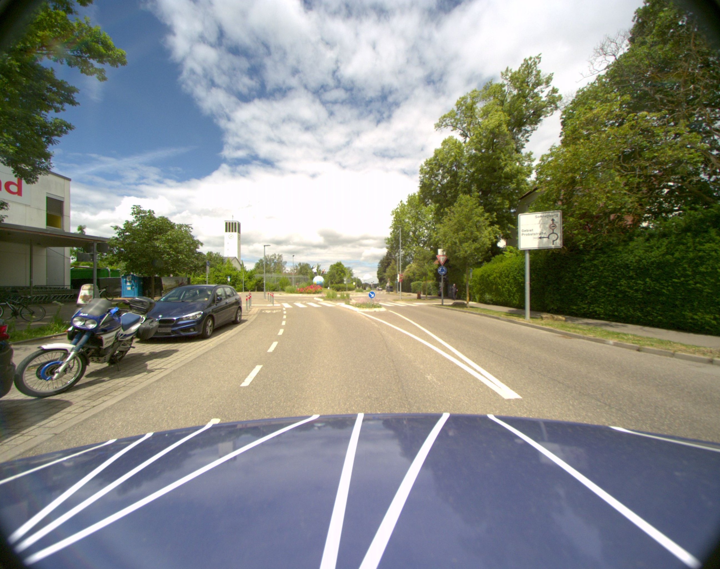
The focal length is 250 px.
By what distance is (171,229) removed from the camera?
18.1 meters

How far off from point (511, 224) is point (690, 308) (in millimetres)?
17871

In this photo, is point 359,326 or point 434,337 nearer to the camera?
point 434,337

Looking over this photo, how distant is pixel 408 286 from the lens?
58629 millimetres

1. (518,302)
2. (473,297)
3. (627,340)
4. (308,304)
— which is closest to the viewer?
(627,340)

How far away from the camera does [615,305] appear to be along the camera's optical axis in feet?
34.1

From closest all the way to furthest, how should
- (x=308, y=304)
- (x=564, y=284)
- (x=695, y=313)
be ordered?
(x=695, y=313) → (x=564, y=284) → (x=308, y=304)

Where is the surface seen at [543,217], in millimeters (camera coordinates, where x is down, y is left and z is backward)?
(-2832, -7436, -10345)

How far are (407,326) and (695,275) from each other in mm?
8975

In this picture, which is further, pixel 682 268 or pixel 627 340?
pixel 682 268

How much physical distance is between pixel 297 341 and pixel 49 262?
26195mm

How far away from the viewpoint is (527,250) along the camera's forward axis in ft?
34.5

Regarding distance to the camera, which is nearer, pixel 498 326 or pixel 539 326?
pixel 539 326

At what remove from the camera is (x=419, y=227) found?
59743mm

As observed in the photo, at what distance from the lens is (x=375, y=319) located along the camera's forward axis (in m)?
11.5

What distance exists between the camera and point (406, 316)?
491 inches

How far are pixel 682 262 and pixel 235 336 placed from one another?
14.7m

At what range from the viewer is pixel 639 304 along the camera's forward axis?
9.50 metres

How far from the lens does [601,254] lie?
11385 millimetres

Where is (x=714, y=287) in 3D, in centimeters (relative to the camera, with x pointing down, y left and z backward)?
(0, -1041, -746)

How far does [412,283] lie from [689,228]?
4608cm

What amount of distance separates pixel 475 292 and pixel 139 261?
25839 mm

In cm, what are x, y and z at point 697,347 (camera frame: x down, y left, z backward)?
(157, -871, -654)
